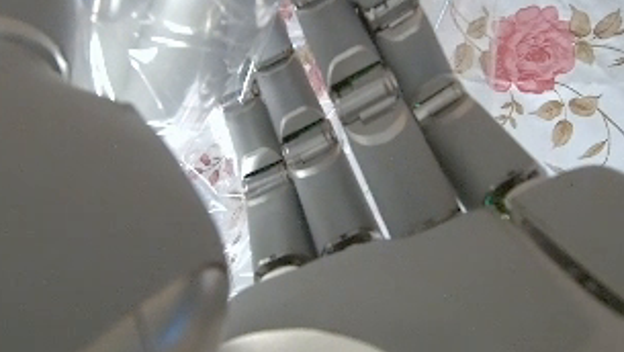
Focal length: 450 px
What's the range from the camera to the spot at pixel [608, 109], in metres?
0.437
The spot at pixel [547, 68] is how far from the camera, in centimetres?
45.1
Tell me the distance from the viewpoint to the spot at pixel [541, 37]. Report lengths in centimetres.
45.1
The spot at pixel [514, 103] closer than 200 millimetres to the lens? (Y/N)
N
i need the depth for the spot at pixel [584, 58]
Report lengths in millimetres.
440
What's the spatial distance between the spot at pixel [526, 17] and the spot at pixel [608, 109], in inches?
4.3
